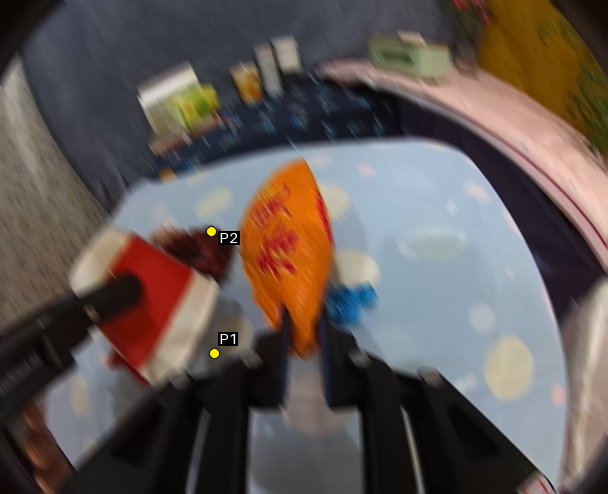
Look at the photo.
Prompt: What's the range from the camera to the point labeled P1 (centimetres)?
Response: 16.7

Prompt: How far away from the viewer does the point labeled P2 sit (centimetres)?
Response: 22.1

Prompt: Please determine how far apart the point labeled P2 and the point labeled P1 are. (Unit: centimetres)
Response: 11.8

